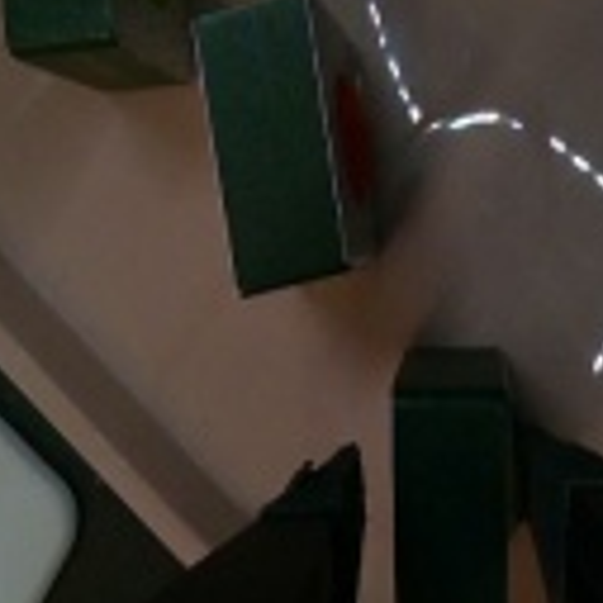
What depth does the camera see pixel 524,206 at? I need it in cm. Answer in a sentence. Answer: The depth is 15.6cm.
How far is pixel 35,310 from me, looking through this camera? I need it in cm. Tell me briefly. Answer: Looks like 18.1cm.
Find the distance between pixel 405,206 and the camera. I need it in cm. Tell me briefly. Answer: About 16.2cm from the camera.
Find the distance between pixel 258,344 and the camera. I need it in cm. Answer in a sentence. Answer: Its depth is about 17.2cm.
